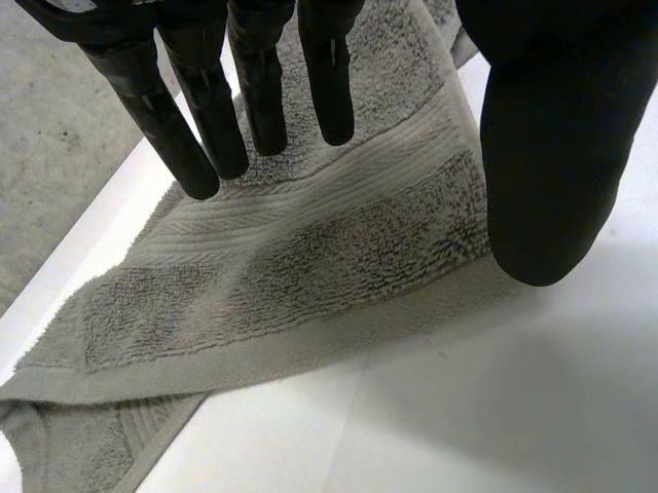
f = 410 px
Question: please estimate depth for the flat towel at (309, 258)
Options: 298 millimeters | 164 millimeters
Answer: 164 millimeters

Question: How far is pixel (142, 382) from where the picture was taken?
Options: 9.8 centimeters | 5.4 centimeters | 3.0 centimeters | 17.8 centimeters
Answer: 17.8 centimeters

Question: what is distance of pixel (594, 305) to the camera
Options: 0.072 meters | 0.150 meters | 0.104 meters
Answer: 0.104 meters

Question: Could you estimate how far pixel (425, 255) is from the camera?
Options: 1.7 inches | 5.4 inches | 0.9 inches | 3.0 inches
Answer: 5.4 inches

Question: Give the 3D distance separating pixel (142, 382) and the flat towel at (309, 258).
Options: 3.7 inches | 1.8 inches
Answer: 3.7 inches

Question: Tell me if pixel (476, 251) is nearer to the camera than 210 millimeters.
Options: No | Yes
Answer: Yes

